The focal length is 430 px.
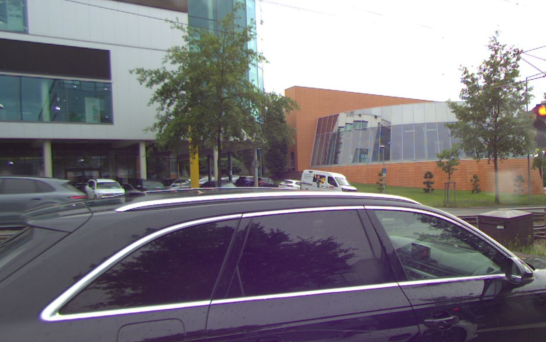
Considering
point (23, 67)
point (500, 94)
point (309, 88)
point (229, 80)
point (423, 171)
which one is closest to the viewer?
point (229, 80)

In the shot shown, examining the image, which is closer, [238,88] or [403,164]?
[238,88]

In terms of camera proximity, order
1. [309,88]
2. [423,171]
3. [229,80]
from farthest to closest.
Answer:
[309,88], [423,171], [229,80]

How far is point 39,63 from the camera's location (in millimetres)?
31345

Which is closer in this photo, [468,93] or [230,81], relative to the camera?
[230,81]

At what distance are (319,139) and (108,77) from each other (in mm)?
37293

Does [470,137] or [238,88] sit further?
[470,137]

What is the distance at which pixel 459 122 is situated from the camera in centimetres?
3407

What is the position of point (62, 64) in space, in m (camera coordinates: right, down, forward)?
(-14.08, -6.90, 31.77)

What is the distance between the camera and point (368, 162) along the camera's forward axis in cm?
5440

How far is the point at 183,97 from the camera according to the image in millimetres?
24627

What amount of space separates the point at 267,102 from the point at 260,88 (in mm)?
951

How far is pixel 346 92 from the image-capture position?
2684 inches

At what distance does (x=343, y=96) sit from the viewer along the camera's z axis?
67.8m

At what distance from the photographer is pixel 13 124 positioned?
101 feet

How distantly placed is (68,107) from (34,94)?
2046 mm

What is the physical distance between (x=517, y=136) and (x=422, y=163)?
18.2 m

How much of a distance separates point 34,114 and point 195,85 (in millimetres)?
13729

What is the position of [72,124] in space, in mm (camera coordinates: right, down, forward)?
(-13643, -3070, 32093)

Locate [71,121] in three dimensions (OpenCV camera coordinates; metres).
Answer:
(-13.68, -3.28, 32.12)

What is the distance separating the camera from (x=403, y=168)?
51.8 m

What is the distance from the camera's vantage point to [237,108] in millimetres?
22802

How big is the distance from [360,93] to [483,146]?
34661 millimetres
